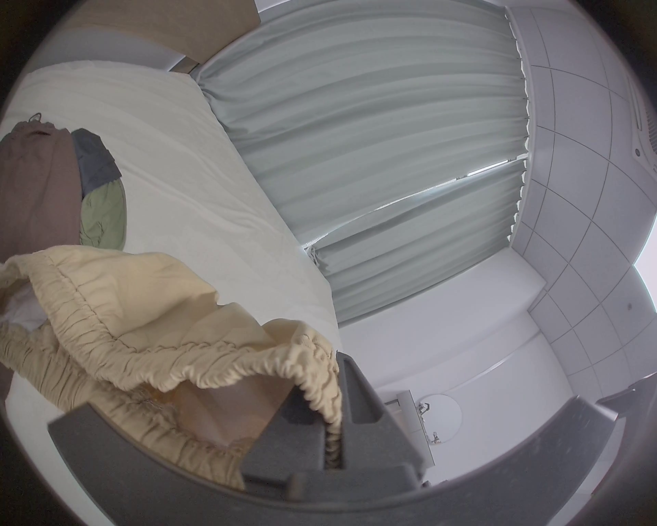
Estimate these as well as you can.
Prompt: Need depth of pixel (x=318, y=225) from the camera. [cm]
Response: About 135.4 cm.

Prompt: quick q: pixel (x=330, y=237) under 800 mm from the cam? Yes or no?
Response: no

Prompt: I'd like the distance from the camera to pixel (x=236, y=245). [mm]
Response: It's about 587 mm away.

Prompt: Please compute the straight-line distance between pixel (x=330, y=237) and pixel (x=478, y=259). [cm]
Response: Roughly 203.6 cm.

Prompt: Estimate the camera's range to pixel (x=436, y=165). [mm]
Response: Pixel (x=436, y=165) sits about 1125 mm away.

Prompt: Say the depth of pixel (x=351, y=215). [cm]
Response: Maybe 132.7 cm.

